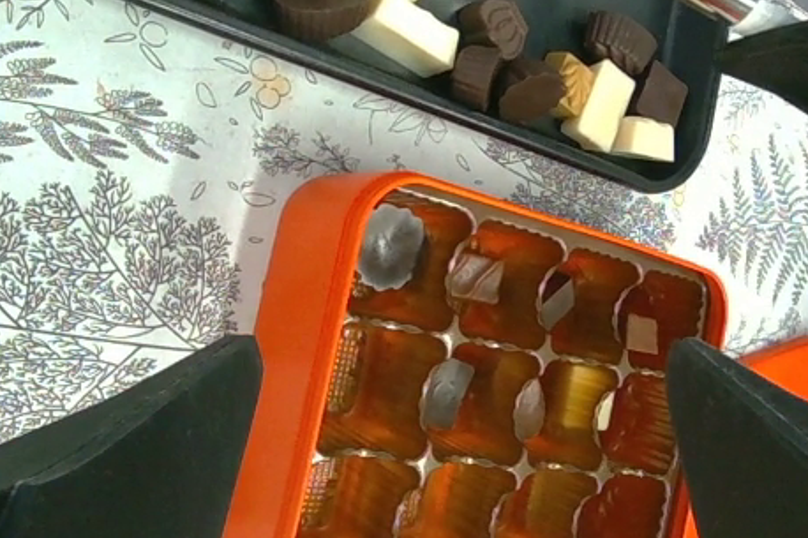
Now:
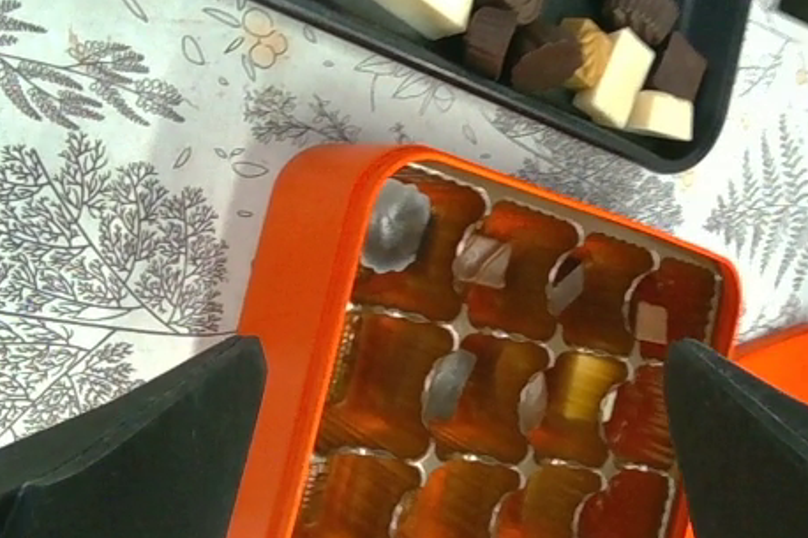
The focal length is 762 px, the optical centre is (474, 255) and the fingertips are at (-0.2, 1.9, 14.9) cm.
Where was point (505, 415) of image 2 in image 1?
[502, 422]
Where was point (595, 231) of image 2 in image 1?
[579, 247]
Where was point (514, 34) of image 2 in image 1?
[497, 69]
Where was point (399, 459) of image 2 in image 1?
[399, 460]
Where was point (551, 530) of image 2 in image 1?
[553, 534]
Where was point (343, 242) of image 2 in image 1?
[339, 261]
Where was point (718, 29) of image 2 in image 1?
[698, 57]
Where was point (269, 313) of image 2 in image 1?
[276, 328]
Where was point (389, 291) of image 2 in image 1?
[389, 308]
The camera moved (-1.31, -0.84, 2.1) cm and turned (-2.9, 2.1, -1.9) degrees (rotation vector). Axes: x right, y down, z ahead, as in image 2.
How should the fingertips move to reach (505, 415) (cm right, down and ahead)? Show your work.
Match in image 1: (502, 422)
Lens distortion: small
With the camera's turn undone = (502, 422) rotated by (2.9, -2.1, 1.9) degrees = (469, 382)
Parallax in x = 469 - 505 = -36 px
Pixels from centre = 469 - 474 = -5 px
Depth = (focal length × move right - pixels from centre × move ahead) / parallax = (762 × (-1.31) - (-5) × 2.1) / (-36) = (-998.22 - (-10.5)) / (-36) = -987.72 / (-36) = 27.4 cm
Right of the camera = (x - centre x) × depth / focal length = (505 - 474) × 27.4 / 762 = 1.1 cm
Down from the camera = (y - centre y) × depth / focal length = (415 - 255) × 27.4 / 762 = 5.8 cm
From the fingertips = (right, down, depth) - fingertips = (1.1, 5.8, 27.4) - (-0.2, 1.9, 14.9) = (1.3, 3.9, 12.5) cm
Between the fingers? no
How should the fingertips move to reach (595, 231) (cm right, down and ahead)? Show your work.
Match in image 1: (579, 247)
Lens distortion: small
With the camera's turn undone = (579, 247) rotated by (2.9, -2.1, 1.9) degrees = (552, 212)
Parallax in x = 552 - 595 = -43 px
Pixels from centre = 552 - 474 = 78 px
Depth = (focal length × move right - pixels from centre × move ahead) / parallax = (762 × (-1.31) - 78 × 2.1) / (-43) = (-998.22 - 163.8) / (-43) = -1162.02 / (-43) = 27.0 cm
Right of the camera = (x - centre x) × depth / focal length = (595 - 474) × 27.0 / 762 = 4.3 cm
Down from the camera = (y - centre y) × depth / focal length = (231 - 255) × 27.0 / 762 = -0.9 cm
From the fingertips = (right, down, depth) - fingertips = (4.3, -0.9, 27.0) - (-0.2, 1.9, 14.9) = (4.5, -2.8, 12.1) cm
Between the fingers? no
